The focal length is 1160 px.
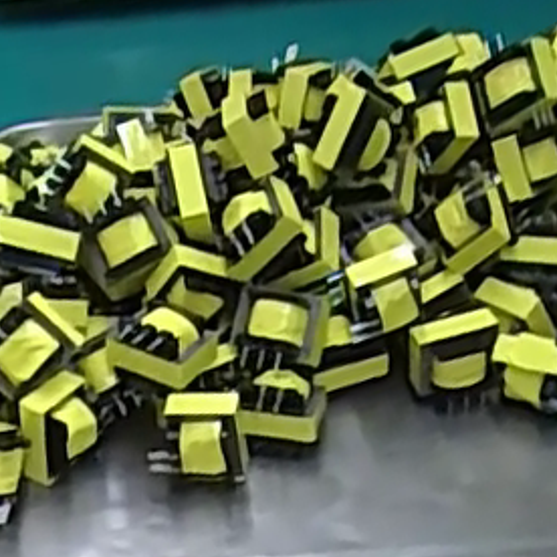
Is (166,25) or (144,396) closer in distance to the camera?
(144,396)

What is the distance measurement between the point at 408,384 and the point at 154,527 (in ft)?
0.297

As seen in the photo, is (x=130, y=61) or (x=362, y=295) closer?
(x=362, y=295)

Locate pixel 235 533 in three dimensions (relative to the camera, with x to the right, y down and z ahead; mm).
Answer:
(-11, 64, 290)

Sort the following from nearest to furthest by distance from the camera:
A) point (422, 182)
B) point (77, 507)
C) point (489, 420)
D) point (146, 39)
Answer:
point (77, 507) → point (489, 420) → point (422, 182) → point (146, 39)

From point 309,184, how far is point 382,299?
44mm

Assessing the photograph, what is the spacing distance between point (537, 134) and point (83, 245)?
139 millimetres

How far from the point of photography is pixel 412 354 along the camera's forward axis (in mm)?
331

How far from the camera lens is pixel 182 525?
11.62 inches

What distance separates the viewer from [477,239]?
0.338m

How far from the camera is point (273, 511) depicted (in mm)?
299

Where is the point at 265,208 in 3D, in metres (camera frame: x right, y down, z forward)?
(-0.004, -0.019, 0.323)

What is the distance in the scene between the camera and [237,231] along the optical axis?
321 mm

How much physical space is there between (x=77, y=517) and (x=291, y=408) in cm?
6.4

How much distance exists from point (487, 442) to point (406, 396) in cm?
2.8

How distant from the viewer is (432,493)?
0.308 meters

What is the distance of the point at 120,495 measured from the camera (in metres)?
0.302

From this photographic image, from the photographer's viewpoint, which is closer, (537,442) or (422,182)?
(537,442)

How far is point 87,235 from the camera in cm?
33.1

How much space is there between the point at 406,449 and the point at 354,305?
0.139ft

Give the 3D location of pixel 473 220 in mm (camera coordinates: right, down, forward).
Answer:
(57, -17, 341)

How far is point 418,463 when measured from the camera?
31.9 centimetres

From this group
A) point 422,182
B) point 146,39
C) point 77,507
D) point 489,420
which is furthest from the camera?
point 146,39
